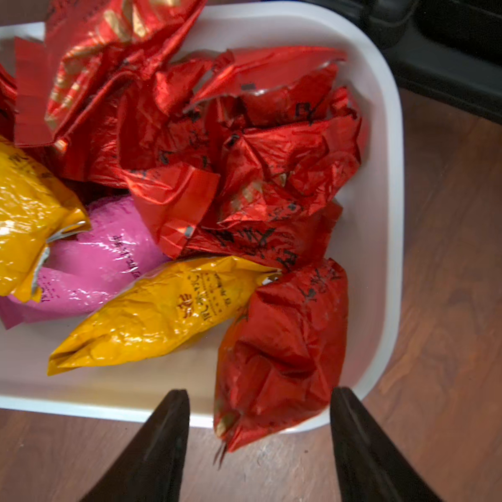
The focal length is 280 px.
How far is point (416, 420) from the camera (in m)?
0.172
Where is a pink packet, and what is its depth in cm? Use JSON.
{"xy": [95, 264], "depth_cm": 15.1}
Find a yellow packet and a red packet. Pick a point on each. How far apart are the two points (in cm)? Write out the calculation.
Yellow packet: at (175, 304), depth ≈ 13.4 cm
Red packet: at (284, 244), depth ≈ 13.2 cm
Difference across the image ≈ 5.8 cm
Depth difference = 13.4 − 13.2 = 0.2 cm
Total distance = √(difference across the image² + depth difference²) = √(5.8² + 0.2²) = 5.8 cm
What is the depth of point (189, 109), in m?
0.137
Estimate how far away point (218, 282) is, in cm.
13.5
